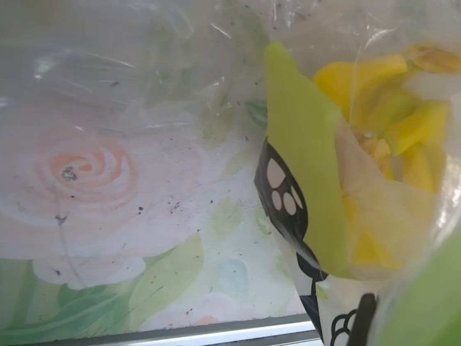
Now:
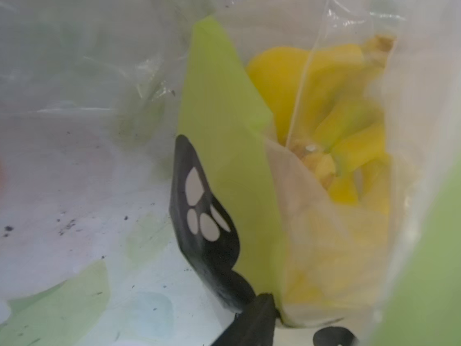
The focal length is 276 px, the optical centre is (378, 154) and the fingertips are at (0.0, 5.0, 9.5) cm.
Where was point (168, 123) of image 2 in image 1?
[236, 127]
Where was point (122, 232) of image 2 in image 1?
[209, 212]
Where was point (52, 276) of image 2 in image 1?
[168, 242]
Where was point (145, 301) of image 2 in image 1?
[227, 264]
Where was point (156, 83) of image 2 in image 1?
[222, 97]
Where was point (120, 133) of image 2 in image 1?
[204, 137]
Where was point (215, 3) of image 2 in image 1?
[266, 27]
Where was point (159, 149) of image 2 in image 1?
[230, 148]
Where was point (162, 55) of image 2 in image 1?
[227, 75]
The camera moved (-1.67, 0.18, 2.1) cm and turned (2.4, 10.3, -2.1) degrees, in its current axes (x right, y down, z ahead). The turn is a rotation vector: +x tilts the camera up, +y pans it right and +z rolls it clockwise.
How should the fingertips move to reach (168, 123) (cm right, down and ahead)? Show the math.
Match in image 1: (236, 127)
Lens distortion: small
With the camera's turn undone = (236, 127) rotated by (-2.4, -10.3, 2.1) degrees = (168, 129)
Disparity in y = 129 - 123 = 6 px, too small to triangulate
Depth by eye ≈ 14.7 cm
Right of the camera ≈ -11.2 cm
Down from the camera ≈ -1.5 cm
Offset = (right, down, depth) - fingertips = (-11.2, -1.5, 14.7) - (0.0, 5.0, 9.5) = (-11.2, -6.5, 5.2) cm
Would the fingertips close on that exact spot? no
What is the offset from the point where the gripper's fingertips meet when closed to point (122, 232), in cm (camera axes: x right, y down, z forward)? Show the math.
Match in image 1: (209, 212)
Lens distortion: small
With the camera's turn undone = (209, 212) rotated by (-2.4, -10.3, 2.1) degrees = (126, 225)
Disparity in y = 225 - 232 = -7 px, too small to triangulate
Depth by eye ≈ 14.1 cm
Right of the camera ≈ -13.1 cm
Down from the camera ≈ 3.8 cm
Offset = (right, down, depth) - fingertips = (-13.1, 3.8, 14.1) - (0.0, 5.0, 9.5) = (-13.1, -1.2, 4.6) cm
Would the fingertips close on that exact spot? no
